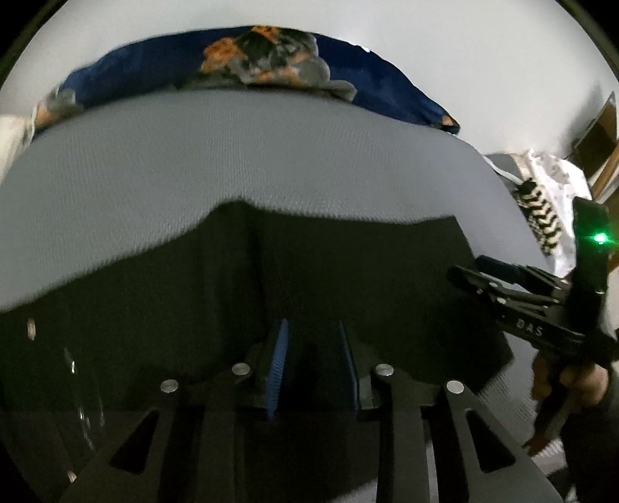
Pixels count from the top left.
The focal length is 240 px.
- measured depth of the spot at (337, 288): 18 cm
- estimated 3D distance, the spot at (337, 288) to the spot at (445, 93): 66 cm
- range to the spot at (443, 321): 19 cm
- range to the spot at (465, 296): 21 cm
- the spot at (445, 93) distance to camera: 46 cm
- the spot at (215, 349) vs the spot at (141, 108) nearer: the spot at (215, 349)
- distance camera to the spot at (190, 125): 25 cm
